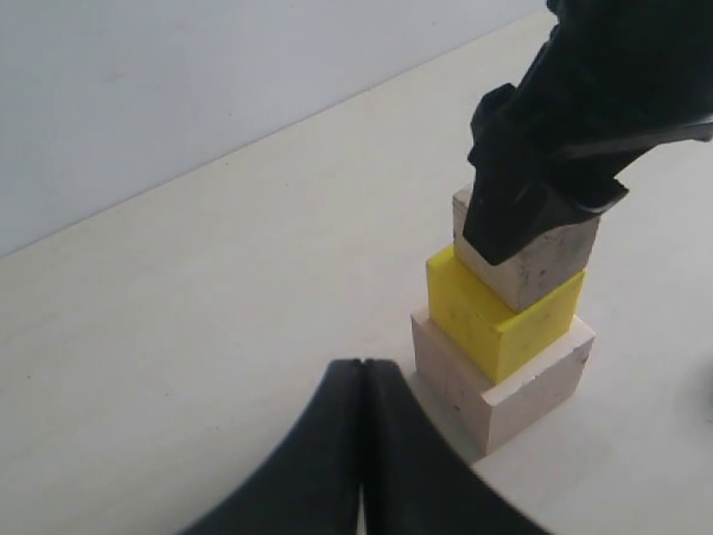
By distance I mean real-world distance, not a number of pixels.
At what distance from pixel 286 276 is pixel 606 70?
0.36 m

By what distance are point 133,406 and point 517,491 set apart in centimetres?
27.9

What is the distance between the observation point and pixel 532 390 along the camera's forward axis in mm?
350

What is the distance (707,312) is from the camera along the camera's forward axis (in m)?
0.43

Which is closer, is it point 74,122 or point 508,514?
point 508,514

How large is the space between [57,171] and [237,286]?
0.20 metres

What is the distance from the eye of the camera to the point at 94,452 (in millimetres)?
426

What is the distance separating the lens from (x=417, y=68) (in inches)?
25.86

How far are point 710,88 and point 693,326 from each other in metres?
0.32

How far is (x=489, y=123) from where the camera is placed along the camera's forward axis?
0.20 meters

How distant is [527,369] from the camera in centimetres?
33.9

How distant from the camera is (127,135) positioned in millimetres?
537

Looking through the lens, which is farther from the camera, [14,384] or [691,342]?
[14,384]

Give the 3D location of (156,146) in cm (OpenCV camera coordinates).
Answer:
(-19.1, -11.6, 55.9)

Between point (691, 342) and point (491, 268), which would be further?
point (691, 342)

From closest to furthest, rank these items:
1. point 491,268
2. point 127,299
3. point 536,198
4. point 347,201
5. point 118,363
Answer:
point 536,198
point 491,268
point 118,363
point 127,299
point 347,201

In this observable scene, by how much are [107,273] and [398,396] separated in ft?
1.59

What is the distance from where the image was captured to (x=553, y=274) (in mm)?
283

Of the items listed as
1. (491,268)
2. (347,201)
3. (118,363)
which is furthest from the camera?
(347,201)

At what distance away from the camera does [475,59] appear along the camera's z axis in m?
0.65

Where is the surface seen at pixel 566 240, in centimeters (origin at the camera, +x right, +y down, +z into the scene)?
(9.6, -1.2, 26.6)

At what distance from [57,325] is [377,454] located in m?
0.48

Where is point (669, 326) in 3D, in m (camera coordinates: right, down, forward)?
(0.229, 0.043, 0.430)
